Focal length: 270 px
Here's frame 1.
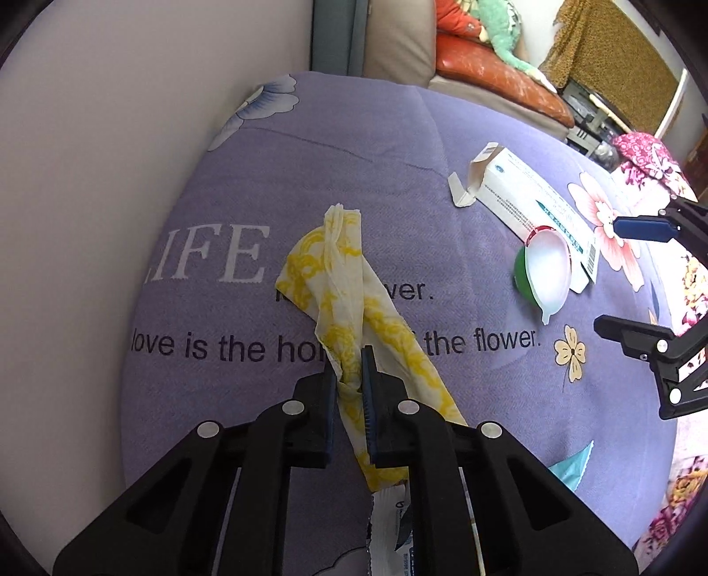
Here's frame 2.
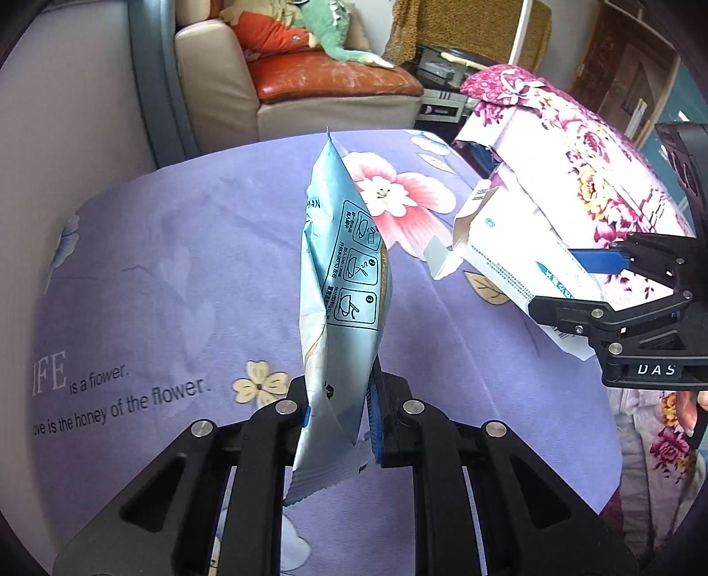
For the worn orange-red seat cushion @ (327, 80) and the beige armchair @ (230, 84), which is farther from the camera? worn orange-red seat cushion
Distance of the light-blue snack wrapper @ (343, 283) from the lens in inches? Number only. 3.7
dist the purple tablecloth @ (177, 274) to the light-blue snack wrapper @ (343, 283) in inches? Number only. 7.5
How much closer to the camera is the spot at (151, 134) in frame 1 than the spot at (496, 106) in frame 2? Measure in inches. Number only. 16.1
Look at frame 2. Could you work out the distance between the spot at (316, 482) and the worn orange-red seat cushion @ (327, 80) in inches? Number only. 39.3
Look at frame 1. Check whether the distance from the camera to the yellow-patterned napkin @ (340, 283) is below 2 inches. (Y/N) N.
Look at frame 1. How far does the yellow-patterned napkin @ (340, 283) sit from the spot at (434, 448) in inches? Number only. 3.0
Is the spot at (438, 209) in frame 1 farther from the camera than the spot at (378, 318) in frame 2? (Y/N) Y.
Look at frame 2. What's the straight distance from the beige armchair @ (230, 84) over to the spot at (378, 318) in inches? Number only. 34.8
